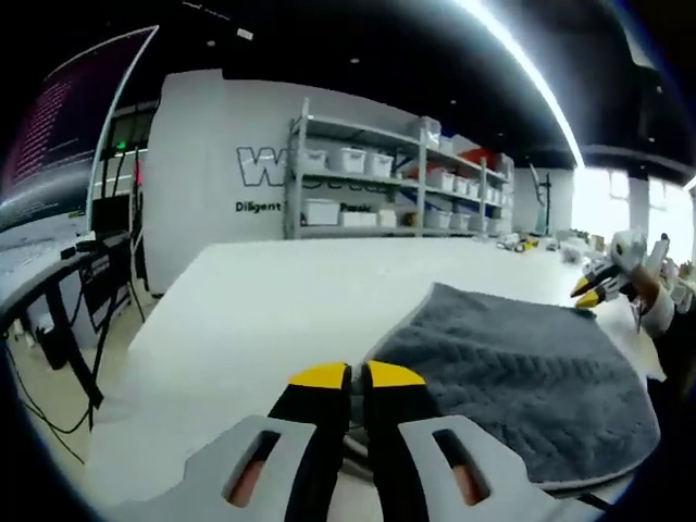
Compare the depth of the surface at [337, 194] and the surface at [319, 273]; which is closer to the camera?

the surface at [319, 273]

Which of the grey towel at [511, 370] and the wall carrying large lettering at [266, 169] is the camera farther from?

the wall carrying large lettering

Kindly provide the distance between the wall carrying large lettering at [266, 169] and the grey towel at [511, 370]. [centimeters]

272.7 cm

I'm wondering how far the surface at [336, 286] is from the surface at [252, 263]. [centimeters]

27.6 cm

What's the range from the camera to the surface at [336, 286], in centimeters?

43.7 cm

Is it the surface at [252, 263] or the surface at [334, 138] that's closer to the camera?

the surface at [252, 263]

